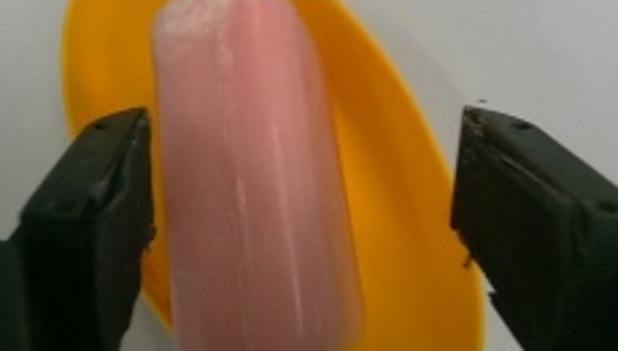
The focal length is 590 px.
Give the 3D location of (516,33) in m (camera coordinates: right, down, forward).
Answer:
(0.070, -0.049, 0.202)

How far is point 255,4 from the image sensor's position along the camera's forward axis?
94 millimetres

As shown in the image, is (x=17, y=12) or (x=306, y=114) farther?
(x=17, y=12)

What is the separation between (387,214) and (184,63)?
7.3 cm

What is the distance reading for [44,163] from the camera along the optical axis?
176 millimetres

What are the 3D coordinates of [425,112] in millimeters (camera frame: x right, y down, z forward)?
(37, -21, 194)

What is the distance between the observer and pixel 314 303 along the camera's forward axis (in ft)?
0.345

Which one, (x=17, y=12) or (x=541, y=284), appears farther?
(x=17, y=12)

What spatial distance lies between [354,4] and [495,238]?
12.7 centimetres

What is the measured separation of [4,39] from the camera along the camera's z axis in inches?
7.10

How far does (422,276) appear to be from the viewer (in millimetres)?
140

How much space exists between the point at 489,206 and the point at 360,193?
0.059 meters

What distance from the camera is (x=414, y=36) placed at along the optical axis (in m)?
0.198

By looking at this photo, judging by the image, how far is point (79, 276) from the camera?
0.226ft

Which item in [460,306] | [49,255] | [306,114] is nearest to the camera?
[49,255]

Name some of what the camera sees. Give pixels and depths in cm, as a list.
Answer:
- yellow dish (387,201): 14.6 cm
- pink bar (260,187): 10.5 cm

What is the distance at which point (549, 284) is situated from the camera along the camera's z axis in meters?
0.078
